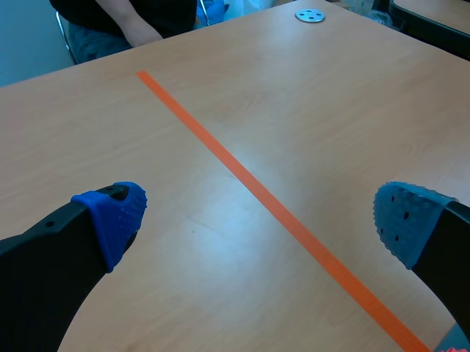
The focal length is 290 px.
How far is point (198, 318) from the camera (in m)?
0.276
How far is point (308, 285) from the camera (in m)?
0.298
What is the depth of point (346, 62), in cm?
56.6
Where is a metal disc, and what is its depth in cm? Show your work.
Pixel: (310, 15)
Edge pixels: (295, 16), (324, 16)
Size in the image = 324 - 295 = 29 px
Real size ≈ 7.2 cm
Depth = focal length · real size / size in the image = 290 · 7.2 / 29 = 72.0 cm
